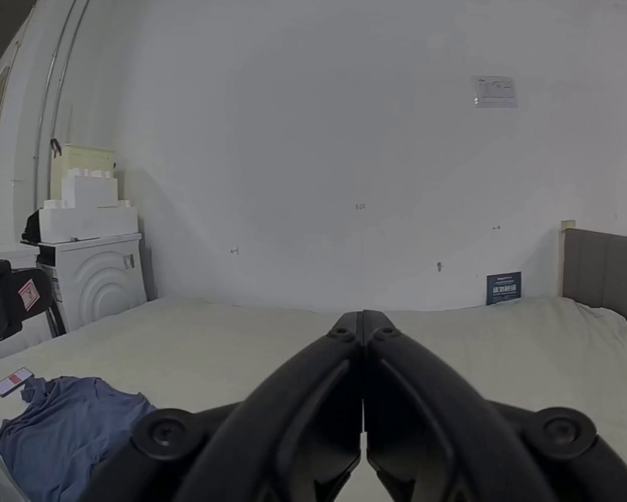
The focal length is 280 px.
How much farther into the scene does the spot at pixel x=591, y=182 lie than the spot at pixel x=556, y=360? Close to 0.35 metres.
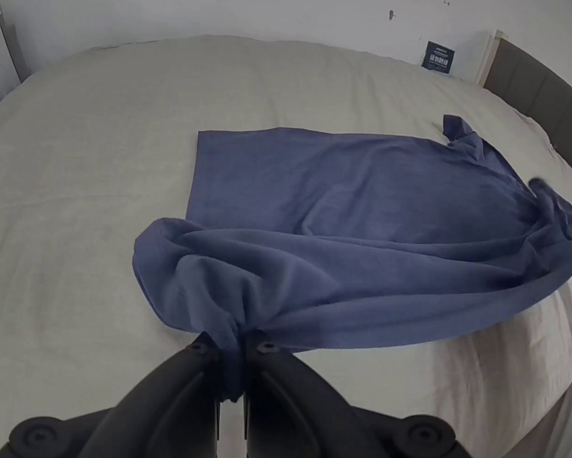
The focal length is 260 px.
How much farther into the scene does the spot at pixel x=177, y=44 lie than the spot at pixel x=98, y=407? Close to 0.51 metres.
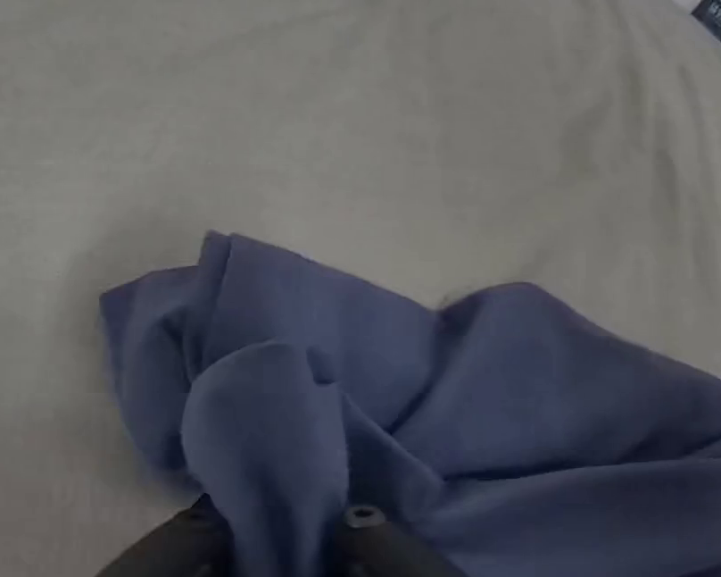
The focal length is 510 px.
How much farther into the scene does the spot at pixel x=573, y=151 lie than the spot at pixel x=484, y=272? Close to 0.07 metres.
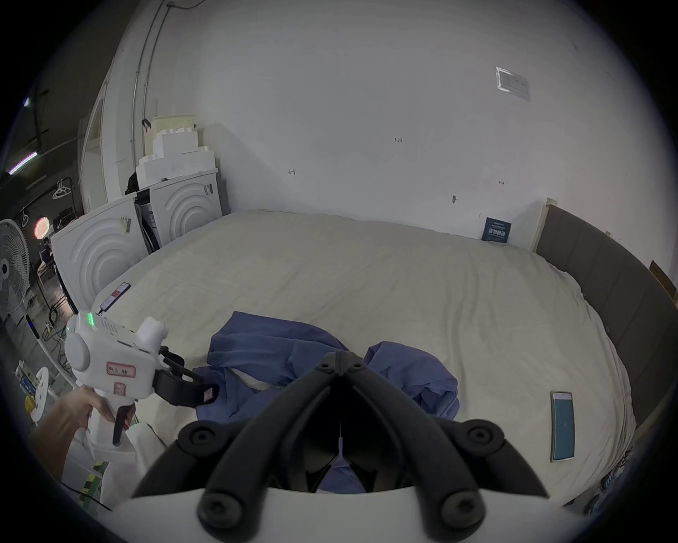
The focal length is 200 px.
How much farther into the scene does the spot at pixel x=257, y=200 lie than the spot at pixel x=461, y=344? Close to 0.98 metres.
